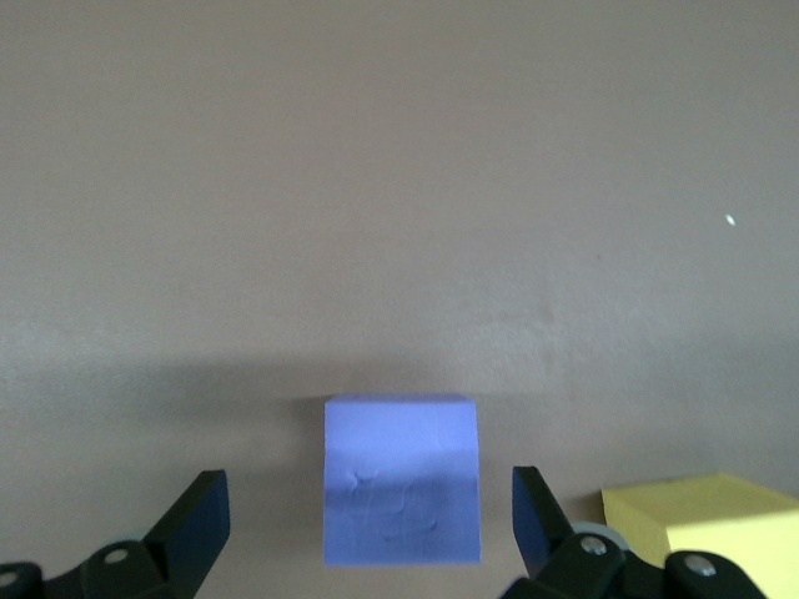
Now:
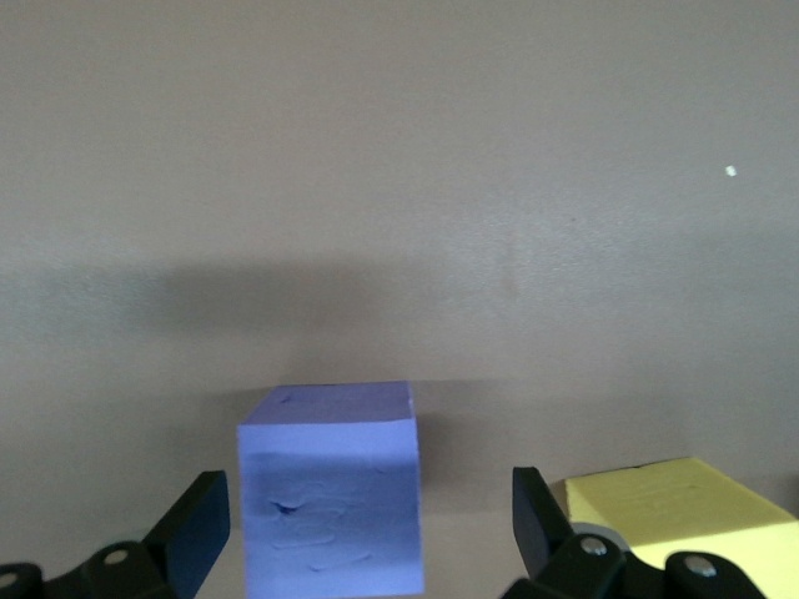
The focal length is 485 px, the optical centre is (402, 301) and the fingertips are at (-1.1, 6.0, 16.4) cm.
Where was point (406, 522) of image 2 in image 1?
[467, 495]
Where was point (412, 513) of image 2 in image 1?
[472, 488]
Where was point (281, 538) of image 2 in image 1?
[357, 507]
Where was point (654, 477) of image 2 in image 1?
[684, 485]
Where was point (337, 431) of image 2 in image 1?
[409, 411]
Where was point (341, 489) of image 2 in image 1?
[410, 463]
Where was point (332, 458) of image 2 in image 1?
[404, 435]
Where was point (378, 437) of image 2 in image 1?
[444, 416]
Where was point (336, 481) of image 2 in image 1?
[406, 455]
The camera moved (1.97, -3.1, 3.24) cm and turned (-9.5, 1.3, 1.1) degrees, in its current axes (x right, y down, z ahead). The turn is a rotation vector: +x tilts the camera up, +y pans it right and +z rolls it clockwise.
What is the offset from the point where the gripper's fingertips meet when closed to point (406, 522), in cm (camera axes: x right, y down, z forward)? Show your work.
In image 1: (467, 495)
Lens distortion: small
With the camera's turn undone = (467, 495) rotated by (9.5, -1.3, -1.1) degrees = (456, 405)
Shift in y = 405 - 522 = -117 px
Pixels from centre = 405 - 301 = 104 px
Depth = (focal length * move down - pixels from centre * move ahead) / shift = (485 * (-3.1) - 104 * 3.24) / (-117) = (-1503.5 - 336.96) / (-117) = -1840.46 / (-117) = 15.7 cm
Right of the camera = (x - centre x) * depth / focal length = (406 - 402) * 15.7 / 485 = 0.1 cm
Down from the camera = (y - centre y) * depth / focal length = (522 - 301) * 15.7 / 485 = 7.2 cm
Offset = (right, down, depth) - fingertips = (0.1, 7.2, 15.7) - (-1.1, 6.0, 16.4) = (1.2, 1.2, -0.7) cm
Between the fingers? maybe
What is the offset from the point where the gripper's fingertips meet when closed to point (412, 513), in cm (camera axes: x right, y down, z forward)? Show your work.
In image 1: (472, 488)
Lens distortion: small
With the camera's turn undone = (472, 488) rotated by (9.5, -1.3, -1.1) degrees = (460, 399)
Shift in y = 399 - 513 = -114 px
Pixels from centre = 399 - 301 = 98 px
Depth = (focal length * move down - pixels from centre * move ahead) / shift = (485 * (-3.1) - 98 * 3.24) / (-114) = (-1503.5 - 317.52) / (-114) = -1821.02 / (-114) = 16.0 cm
Right of the camera = (x - centre x) * depth / focal length = (412 - 402) * 16.0 / 485 = 0.3 cm
Down from the camera = (y - centre y) * depth / focal length = (513 - 301) * 16.0 / 485 = 7.0 cm
Offset = (right, down, depth) - fingertips = (0.3, 7.0, 16.0) - (-1.1, 6.0, 16.4) = (1.4, 1.0, -0.4) cm
Between the fingers? maybe
